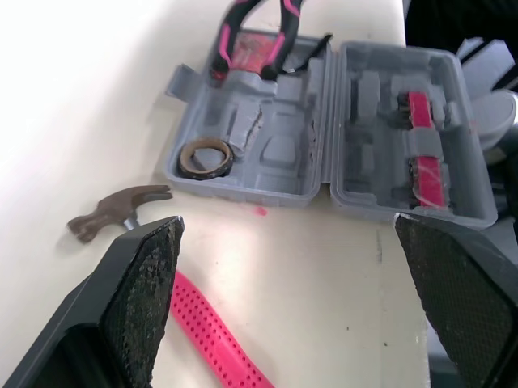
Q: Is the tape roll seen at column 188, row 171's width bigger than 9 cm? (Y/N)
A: N
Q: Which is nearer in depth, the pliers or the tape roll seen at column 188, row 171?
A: the tape roll
